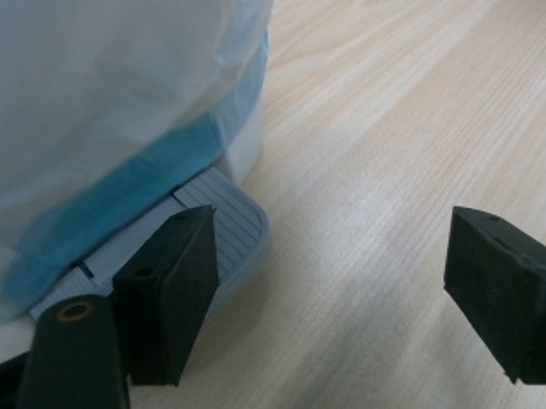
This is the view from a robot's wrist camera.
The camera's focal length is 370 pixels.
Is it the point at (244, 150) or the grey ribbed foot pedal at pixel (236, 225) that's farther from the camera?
the point at (244, 150)
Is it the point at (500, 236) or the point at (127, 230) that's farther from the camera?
the point at (127, 230)
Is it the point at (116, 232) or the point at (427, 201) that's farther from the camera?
the point at (427, 201)
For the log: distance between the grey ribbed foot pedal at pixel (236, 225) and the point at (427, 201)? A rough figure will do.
approximately 8cm
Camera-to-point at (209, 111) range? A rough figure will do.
approximately 11cm
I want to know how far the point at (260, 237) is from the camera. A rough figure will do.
approximately 11cm
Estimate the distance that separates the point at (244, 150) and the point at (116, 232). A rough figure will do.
approximately 6cm
